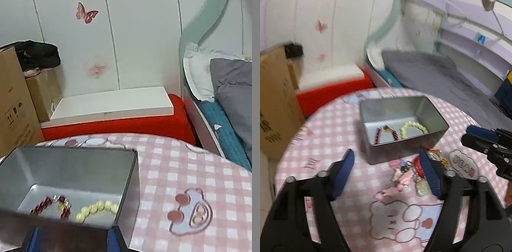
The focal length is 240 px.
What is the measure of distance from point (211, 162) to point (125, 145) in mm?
124

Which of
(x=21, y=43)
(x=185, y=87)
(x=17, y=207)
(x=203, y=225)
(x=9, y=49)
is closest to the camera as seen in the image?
(x=203, y=225)

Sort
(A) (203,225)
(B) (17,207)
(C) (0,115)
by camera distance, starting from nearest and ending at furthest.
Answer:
(A) (203,225)
(B) (17,207)
(C) (0,115)

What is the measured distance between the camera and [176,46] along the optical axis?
131.9 cm

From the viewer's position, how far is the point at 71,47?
51.74 inches

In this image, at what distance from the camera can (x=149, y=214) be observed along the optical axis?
0.24 metres

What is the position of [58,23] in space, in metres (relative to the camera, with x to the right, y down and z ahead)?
(-0.346, -0.604, 1.238)

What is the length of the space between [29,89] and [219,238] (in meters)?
1.08

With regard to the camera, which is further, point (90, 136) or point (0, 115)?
point (0, 115)

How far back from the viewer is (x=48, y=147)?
0.803 ft

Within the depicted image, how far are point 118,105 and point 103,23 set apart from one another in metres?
0.48

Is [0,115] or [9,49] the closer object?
[0,115]

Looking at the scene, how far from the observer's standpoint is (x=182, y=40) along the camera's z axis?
4.216 ft

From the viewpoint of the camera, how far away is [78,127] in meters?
1.17

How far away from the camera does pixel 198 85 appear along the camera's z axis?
1177 millimetres

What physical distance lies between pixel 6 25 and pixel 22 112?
2.229 feet

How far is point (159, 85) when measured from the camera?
4.716 feet

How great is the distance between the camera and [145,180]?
28.2cm

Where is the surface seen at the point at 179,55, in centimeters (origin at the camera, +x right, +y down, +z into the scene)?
(32.5, -41.9, 134.6)

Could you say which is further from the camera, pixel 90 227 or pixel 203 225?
pixel 203 225

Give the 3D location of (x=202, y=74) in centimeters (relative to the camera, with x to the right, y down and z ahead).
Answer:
(40.9, -28.2, 119.7)

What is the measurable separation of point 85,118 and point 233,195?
1.00 meters

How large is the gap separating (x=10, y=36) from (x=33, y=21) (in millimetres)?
171
